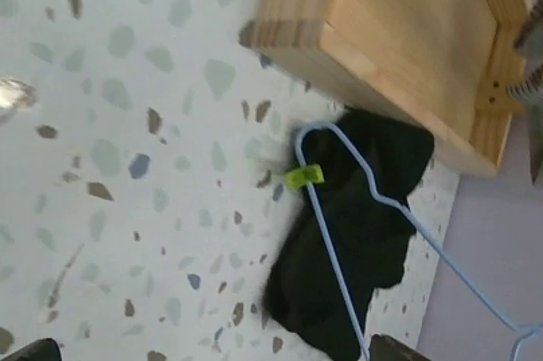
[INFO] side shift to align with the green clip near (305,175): right 5.7 centimeters
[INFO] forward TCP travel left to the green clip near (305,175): 23.2 centimeters
